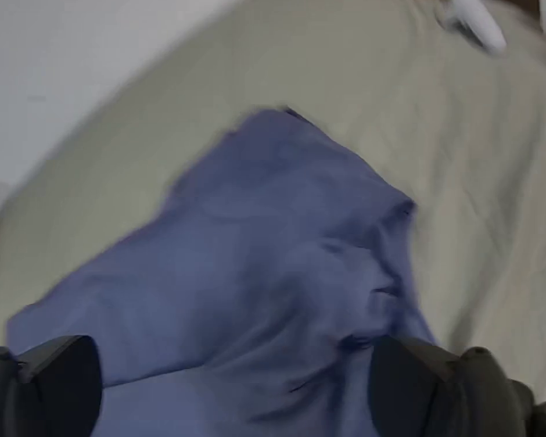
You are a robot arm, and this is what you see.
depth to point [244, 124] = 0.41 metres
point [46, 234] camera depth = 0.57 metres
point [259, 328] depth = 0.28 metres
point [324, 394] depth (from camera) = 0.23 metres
point [61, 314] depth beyond point [85, 398] = 0.32 metres
point [244, 124]–point [61, 314] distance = 0.38 metres
estimated 3D distance, point [85, 398] to point [259, 328] = 0.20 metres
